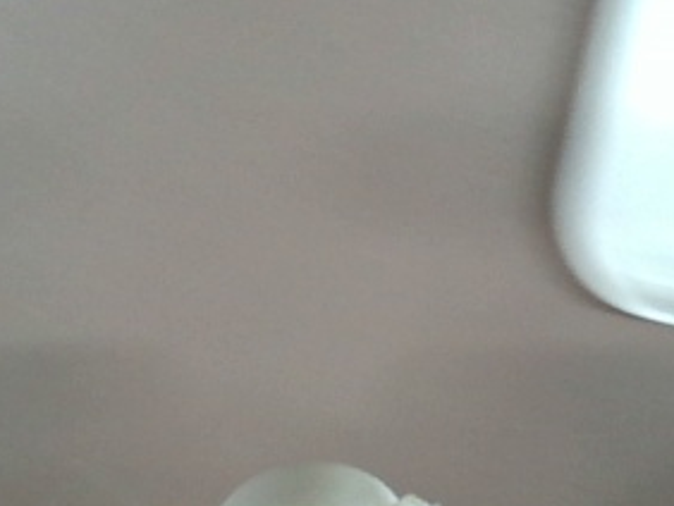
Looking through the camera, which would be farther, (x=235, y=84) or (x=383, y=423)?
(x=383, y=423)

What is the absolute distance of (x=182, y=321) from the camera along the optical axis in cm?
26.4

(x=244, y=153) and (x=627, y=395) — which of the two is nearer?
(x=244, y=153)

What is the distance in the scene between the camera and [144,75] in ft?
0.83

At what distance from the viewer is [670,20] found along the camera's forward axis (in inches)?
10.11

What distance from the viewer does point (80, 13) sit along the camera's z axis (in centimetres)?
24.8

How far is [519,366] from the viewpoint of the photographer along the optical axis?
0.899 feet

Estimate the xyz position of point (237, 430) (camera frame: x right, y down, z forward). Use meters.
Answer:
(-0.029, 0.053, 0.271)

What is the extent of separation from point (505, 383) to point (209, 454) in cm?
9.1

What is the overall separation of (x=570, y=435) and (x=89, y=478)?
14.6 cm

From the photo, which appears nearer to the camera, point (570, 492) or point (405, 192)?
point (405, 192)

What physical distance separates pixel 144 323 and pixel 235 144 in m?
0.06

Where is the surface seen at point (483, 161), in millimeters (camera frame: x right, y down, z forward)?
(41, -25, 262)

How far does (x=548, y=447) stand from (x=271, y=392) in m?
0.09

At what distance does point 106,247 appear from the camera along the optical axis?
10.20 inches

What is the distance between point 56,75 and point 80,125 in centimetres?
1.4

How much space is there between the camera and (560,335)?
0.896ft

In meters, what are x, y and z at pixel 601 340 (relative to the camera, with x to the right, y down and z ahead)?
(0.079, 0.026, 0.274)

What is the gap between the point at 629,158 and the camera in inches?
10.36

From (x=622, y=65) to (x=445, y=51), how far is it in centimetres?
4.9

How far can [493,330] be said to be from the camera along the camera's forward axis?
0.890ft
